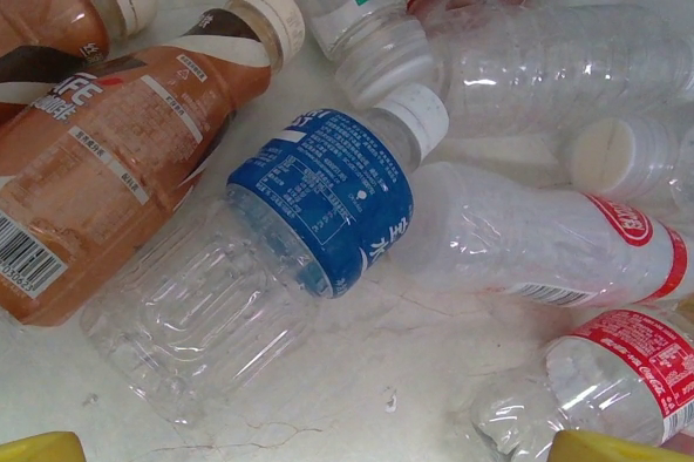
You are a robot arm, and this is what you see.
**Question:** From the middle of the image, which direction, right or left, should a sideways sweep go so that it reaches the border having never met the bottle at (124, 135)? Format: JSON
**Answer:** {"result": "right"}

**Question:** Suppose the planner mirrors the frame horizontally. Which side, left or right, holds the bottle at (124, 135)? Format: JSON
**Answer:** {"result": "right"}

